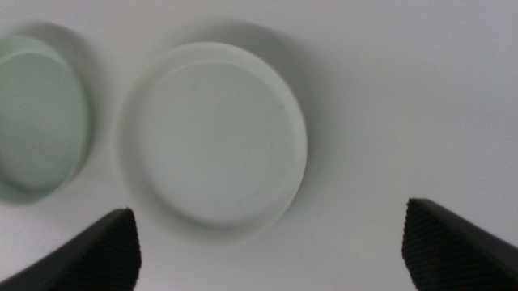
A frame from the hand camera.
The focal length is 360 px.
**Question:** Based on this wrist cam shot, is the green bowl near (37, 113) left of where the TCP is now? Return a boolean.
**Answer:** true

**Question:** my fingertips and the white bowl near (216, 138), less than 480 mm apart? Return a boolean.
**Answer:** true

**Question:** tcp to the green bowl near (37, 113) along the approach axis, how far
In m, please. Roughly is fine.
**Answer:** around 0.29 m

